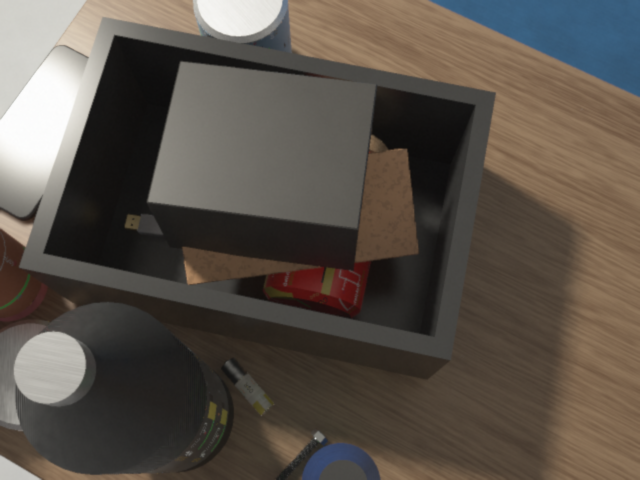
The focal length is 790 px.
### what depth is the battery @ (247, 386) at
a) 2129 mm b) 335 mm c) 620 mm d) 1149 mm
c) 620 mm

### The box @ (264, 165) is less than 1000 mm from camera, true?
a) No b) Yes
b) Yes

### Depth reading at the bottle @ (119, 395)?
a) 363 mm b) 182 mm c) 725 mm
a) 363 mm

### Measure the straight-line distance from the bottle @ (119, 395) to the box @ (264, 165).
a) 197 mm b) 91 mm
a) 197 mm

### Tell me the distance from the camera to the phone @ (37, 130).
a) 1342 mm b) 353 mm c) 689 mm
c) 689 mm

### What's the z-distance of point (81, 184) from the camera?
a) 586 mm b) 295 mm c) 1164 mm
a) 586 mm

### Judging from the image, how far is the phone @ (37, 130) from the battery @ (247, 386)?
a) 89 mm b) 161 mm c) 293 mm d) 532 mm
c) 293 mm

